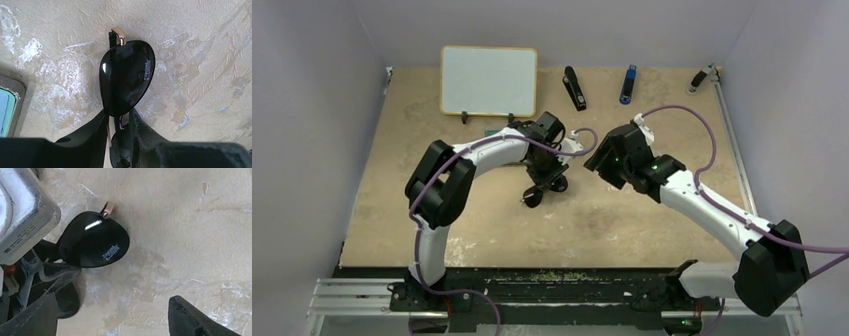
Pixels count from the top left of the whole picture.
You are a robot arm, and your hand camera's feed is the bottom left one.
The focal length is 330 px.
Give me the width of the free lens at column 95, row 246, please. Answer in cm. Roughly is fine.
5cm, roughly.
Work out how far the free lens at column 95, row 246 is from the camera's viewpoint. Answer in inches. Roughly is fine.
Around 11in.
